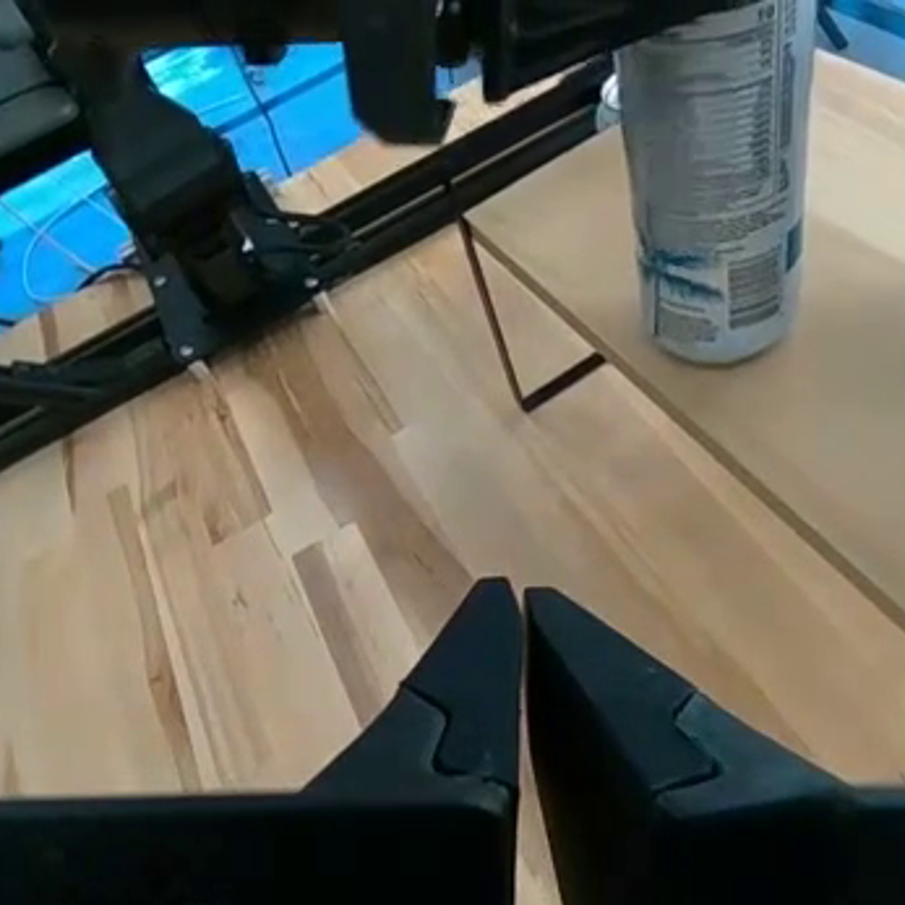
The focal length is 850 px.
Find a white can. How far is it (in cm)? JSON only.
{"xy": [715, 76], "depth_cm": 24.1}
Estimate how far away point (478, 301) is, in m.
0.612
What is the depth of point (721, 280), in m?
0.287
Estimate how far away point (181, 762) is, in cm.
45.1
